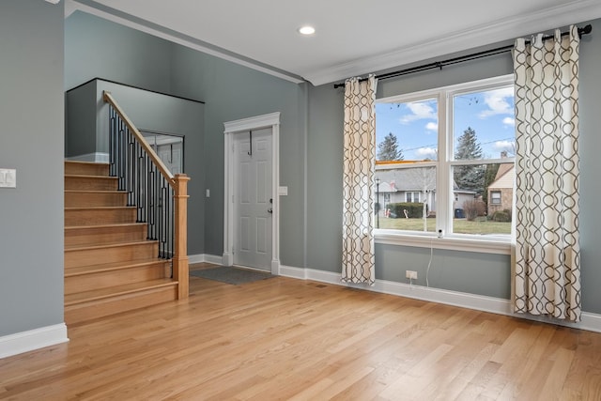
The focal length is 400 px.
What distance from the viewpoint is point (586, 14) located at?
10.1 ft

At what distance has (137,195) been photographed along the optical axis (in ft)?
15.8

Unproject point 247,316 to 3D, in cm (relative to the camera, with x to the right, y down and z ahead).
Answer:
(-47, 102, 349)

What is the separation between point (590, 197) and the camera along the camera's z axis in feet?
10.2

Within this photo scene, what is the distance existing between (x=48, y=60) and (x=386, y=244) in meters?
3.43

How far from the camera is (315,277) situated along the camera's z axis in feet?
16.2

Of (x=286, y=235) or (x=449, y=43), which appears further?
(x=286, y=235)

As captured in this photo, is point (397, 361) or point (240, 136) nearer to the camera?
point (397, 361)

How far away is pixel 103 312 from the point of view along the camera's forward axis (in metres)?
3.40

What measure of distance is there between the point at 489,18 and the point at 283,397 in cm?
330

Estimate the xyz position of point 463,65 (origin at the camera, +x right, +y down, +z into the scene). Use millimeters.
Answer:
(1549, -1285, 3768)

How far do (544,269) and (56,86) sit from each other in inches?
156

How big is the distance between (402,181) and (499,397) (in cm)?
251

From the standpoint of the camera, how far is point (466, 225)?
12.6 ft

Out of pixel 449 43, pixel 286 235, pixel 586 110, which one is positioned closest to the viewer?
pixel 586 110

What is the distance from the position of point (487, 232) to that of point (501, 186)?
1.46 ft

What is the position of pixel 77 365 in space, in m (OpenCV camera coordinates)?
(-1.37, 1.01, 2.43)

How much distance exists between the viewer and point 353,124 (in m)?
4.42

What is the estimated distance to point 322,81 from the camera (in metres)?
4.80

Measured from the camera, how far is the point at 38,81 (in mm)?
2721

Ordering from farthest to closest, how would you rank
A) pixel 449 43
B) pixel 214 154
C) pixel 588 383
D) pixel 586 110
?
pixel 214 154 > pixel 449 43 > pixel 586 110 > pixel 588 383

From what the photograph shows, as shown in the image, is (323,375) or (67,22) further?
(67,22)

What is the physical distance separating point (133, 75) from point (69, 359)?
5.34 metres
